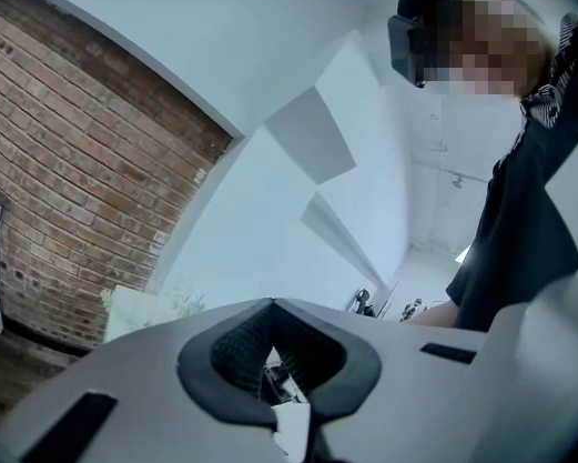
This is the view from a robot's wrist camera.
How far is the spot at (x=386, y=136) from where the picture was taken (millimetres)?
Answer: 1315 mm
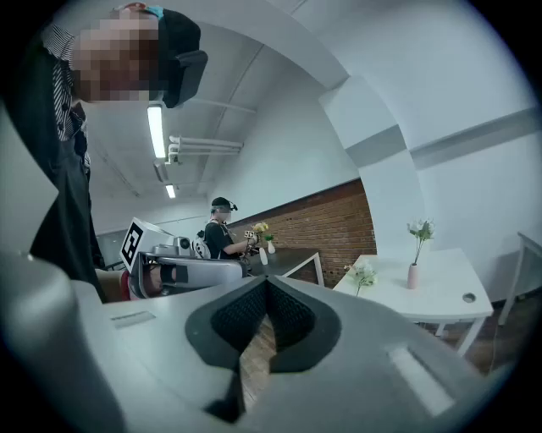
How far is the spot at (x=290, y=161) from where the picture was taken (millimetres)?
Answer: 1507 mm
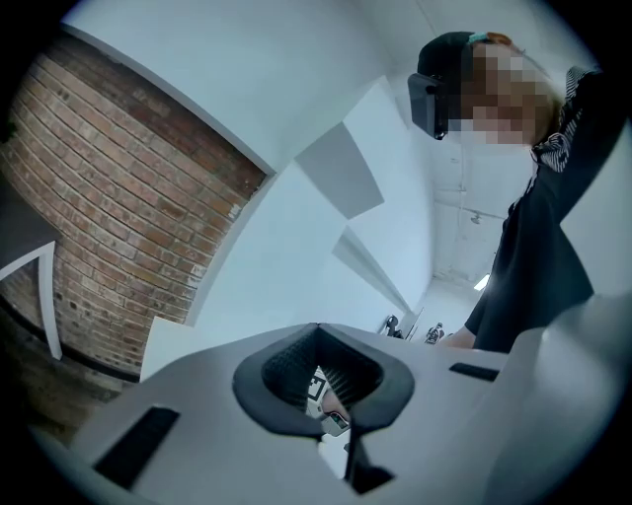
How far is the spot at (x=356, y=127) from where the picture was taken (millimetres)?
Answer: 425 mm
